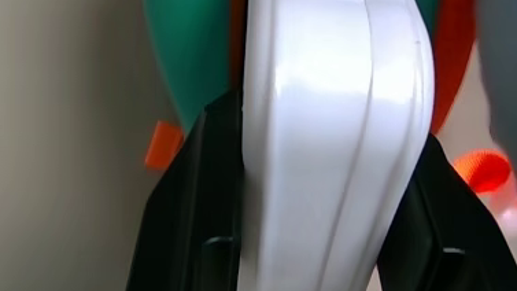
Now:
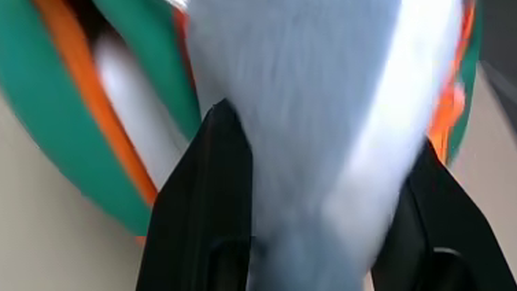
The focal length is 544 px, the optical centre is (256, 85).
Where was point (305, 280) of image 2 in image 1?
moved
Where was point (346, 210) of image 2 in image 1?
moved
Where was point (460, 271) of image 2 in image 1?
on the gripper
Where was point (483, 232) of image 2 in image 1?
on the gripper
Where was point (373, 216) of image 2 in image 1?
moved
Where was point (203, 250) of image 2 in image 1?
on the gripper
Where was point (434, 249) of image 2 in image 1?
on the gripper
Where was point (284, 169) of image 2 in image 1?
moved
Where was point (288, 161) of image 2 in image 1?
moved
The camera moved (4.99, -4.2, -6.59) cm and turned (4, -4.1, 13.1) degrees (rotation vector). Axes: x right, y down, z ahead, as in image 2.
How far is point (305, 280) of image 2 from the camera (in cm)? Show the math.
Same point in image 1: it moved, so can't triangulate
Depth by eye ≈ 9.5 cm
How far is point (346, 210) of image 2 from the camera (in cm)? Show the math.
Same point in image 1: it moved, so can't triangulate
Depth by eye ≈ 9.2 cm
